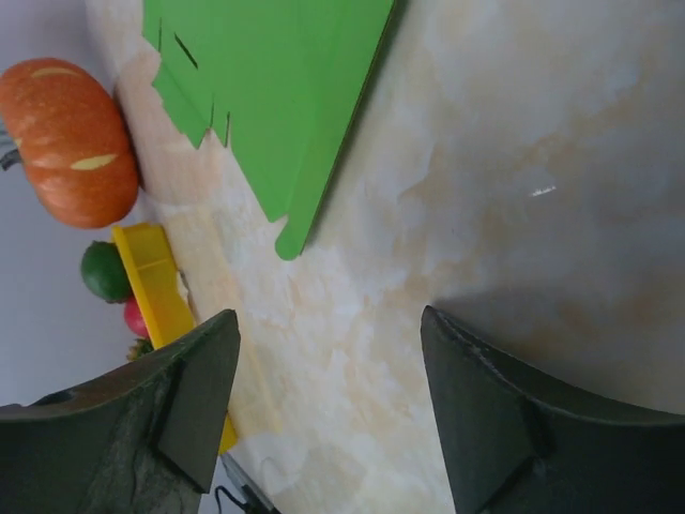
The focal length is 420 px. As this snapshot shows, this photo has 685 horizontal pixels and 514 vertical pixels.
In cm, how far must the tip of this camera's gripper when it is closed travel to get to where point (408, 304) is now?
3.1

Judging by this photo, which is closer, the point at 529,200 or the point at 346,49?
the point at 529,200

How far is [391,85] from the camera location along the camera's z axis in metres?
0.131

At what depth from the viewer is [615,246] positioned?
0.090 metres

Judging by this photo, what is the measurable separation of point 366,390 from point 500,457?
13.8cm

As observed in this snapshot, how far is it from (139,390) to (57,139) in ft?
1.797

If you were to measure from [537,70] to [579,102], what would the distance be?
1.2cm

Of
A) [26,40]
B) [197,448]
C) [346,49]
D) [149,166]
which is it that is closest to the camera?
[197,448]

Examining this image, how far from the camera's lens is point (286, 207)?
0.216 meters

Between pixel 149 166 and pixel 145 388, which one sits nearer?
pixel 145 388

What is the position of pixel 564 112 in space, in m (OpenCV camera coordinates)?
(0.048, -0.032, 0.090)

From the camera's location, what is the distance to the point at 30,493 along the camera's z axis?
0.167 ft

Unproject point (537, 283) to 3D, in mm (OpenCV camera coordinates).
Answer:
(51, 6, 109)

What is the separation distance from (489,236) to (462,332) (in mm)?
28

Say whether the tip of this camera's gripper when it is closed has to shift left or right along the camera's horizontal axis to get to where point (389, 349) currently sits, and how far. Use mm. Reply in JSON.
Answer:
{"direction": "right", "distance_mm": 24}

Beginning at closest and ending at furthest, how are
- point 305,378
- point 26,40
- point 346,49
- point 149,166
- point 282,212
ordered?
point 346,49 < point 282,212 < point 305,378 < point 149,166 < point 26,40

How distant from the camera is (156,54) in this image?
1.107 ft

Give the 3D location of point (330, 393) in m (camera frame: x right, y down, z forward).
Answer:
(-0.007, 0.081, 0.256)

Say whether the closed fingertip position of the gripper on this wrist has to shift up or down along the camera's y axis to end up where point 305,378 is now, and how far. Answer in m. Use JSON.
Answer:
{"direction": "down", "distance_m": 0.060}

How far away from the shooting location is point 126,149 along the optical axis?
56.4 centimetres

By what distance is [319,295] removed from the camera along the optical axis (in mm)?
224

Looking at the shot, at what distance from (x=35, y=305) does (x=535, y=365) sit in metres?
0.909

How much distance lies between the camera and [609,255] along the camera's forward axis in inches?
3.60

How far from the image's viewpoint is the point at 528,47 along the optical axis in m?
0.092

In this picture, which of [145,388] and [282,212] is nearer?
[145,388]

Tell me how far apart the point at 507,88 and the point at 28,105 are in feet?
1.925

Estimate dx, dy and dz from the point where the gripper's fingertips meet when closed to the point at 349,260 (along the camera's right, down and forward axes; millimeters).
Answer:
(7, -20, 38)
